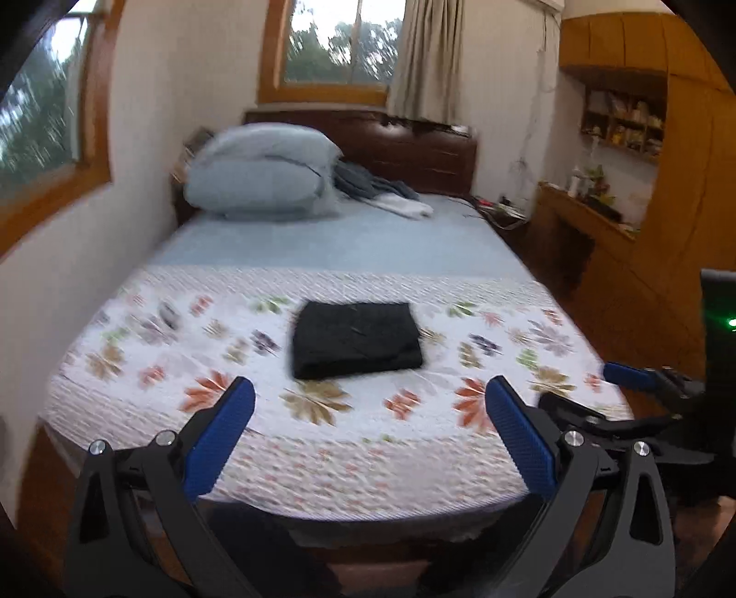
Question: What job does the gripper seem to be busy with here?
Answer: folding dark clothing on a bed

Question: How much distance separates the camera from the black pants at (x=356, y=339) in centimetres? Leave out the unit.
Answer: 67.3

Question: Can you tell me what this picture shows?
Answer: A bedroom seen from behind a gripper with blue pads, with a folded black garment lying on a flowery bed cover and pillows stacked near the headboard.

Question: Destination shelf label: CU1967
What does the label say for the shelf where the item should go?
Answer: The destination shelf label is CU1967.

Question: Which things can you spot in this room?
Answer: bed, pillows, folded black cloth, windows, curtain, wooden cabinet, gripper

